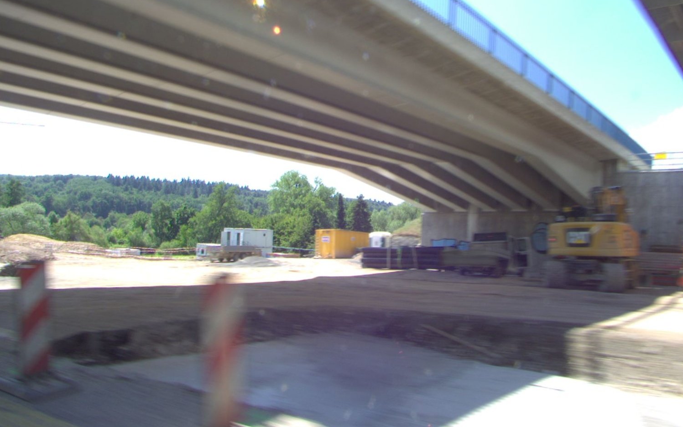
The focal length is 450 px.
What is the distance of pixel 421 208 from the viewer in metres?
30.6

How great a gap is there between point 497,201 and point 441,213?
380 centimetres

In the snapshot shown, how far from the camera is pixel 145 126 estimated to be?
17677 mm

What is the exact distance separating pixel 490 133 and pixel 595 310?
7.66 m

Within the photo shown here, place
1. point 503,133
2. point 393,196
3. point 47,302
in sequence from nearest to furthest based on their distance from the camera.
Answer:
point 47,302, point 503,133, point 393,196

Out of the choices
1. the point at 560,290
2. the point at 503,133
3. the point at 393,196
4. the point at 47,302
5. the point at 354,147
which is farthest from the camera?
the point at 393,196

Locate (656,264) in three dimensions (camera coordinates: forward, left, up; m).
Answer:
(22.02, -15.75, -2.44)

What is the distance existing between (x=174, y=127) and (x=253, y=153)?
12.4 feet

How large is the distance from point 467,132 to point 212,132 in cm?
954

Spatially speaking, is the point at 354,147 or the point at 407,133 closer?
the point at 407,133

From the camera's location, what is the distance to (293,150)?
66.6 feet

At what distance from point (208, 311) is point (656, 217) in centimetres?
2493

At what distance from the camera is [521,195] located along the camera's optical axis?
91.8 feet

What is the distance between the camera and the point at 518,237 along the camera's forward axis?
27.9 m

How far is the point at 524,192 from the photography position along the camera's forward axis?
80.2 feet

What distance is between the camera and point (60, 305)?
9708 millimetres

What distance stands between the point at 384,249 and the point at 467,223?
255 inches

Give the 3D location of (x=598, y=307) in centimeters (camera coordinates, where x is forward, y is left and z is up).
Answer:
(1259, -737, -259)

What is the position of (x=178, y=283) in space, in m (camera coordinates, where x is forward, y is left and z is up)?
(17.55, 6.35, -2.61)

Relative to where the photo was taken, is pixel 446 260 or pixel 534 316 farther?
pixel 446 260

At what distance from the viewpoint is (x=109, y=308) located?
9507mm

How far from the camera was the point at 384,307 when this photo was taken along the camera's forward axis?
37.5 feet

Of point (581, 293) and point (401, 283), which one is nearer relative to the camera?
point (581, 293)
